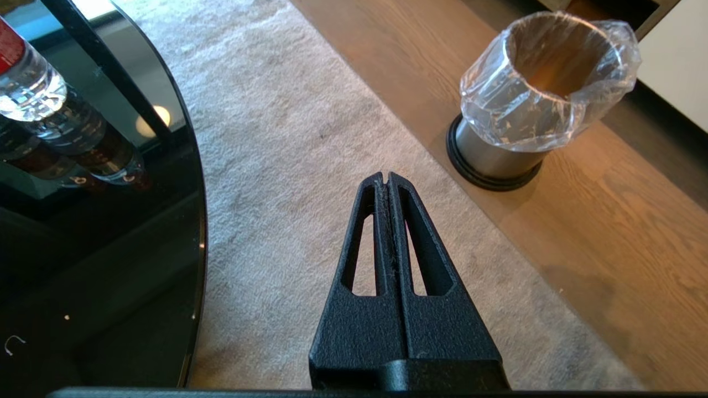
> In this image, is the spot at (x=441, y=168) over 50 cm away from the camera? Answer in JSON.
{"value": true}
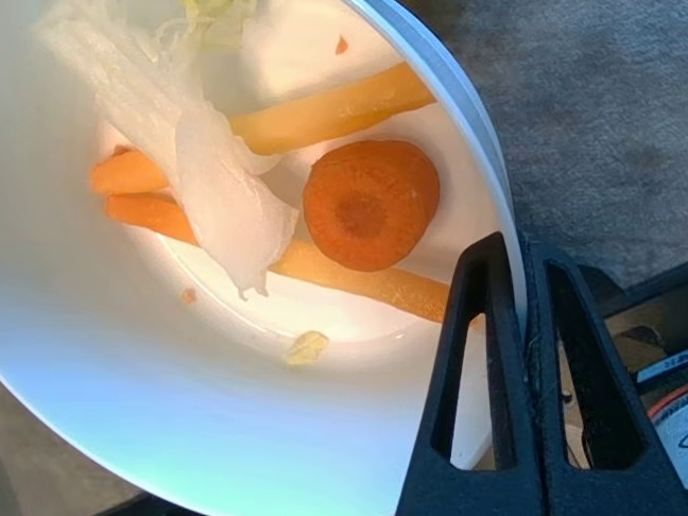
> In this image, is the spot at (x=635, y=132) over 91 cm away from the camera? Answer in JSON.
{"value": false}
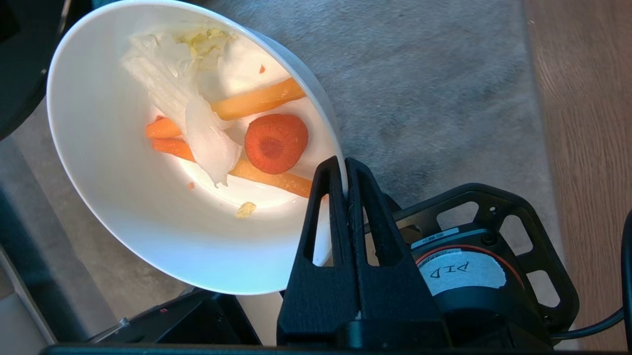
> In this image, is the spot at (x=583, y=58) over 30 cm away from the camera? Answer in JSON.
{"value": true}
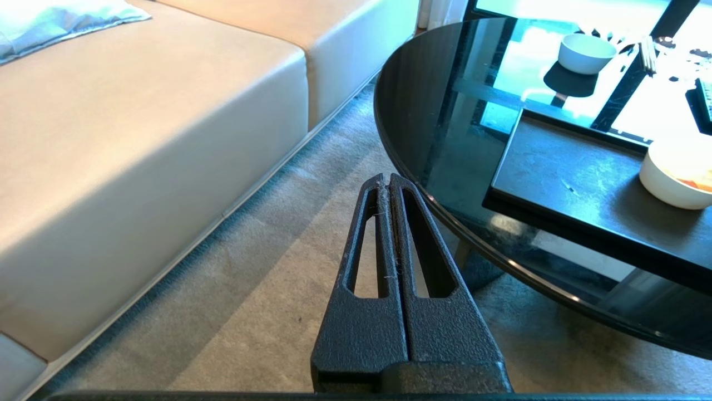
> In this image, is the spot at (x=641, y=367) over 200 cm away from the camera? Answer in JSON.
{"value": false}
